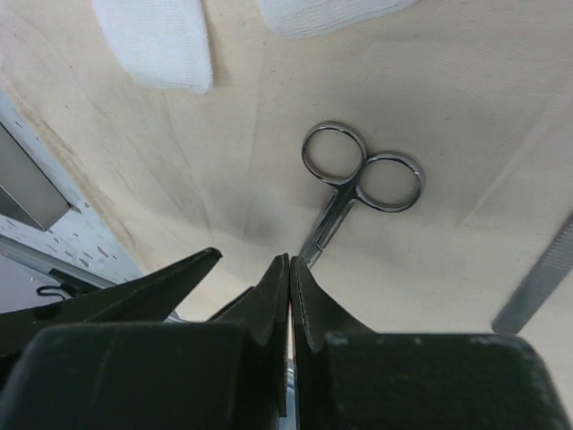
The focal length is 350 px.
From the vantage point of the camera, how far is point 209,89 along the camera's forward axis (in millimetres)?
131

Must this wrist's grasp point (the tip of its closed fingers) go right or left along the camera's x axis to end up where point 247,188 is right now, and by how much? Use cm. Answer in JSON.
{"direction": "left", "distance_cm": 2.1}

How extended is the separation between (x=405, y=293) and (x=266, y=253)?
8.3 cm

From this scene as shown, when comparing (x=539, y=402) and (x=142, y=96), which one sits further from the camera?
(x=142, y=96)

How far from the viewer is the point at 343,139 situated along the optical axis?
0.13 meters

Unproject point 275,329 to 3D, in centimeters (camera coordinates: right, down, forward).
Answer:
(-0.4, 2.3, 7.5)

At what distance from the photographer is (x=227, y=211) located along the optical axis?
197 mm

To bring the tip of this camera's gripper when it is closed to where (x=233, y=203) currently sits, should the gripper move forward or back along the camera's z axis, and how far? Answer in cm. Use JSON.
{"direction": "forward", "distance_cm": 3.9}

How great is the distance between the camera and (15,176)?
26.9 cm

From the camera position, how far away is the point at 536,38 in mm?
81

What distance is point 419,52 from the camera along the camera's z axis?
0.307 feet

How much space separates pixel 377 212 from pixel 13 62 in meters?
0.20

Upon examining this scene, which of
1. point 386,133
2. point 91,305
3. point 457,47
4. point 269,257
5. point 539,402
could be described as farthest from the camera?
point 269,257

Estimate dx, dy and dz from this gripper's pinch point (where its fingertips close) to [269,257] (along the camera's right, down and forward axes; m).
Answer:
(-0.013, 0.005, 0.066)

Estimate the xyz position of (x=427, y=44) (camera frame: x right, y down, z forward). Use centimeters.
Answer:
(3.5, -4.6, 9.1)

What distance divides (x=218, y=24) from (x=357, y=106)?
52 mm

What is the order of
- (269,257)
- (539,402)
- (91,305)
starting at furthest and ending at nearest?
(269,257), (91,305), (539,402)

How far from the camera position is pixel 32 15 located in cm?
14.7

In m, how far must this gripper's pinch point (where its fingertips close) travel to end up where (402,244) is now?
0.05

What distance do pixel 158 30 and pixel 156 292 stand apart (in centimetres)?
10.8

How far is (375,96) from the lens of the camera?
0.11 meters

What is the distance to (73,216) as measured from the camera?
335mm

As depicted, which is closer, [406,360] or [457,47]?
[406,360]

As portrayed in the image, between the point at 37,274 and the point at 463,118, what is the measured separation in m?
0.79

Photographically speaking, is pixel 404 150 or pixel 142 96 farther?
pixel 142 96

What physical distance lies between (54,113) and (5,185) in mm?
111

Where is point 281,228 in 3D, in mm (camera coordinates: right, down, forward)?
(-6, 4, 186)
